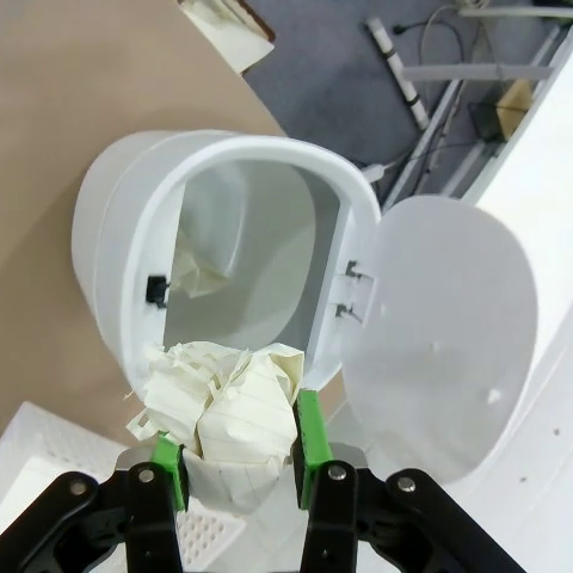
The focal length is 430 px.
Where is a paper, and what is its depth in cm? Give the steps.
Location: (221, 400)
Edges: (146, 395), (292, 440)
Size in pixels = sqrt((292 - 146)^2 + (440 - 395)^2) = 153 px
Real size ≈ 4.3 cm
Depth = focal length * real size / size in pixels = 430 * 4.3 / 153 = 12.1 cm
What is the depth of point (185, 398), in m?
0.12
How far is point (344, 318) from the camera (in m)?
0.23
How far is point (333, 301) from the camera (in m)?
0.22
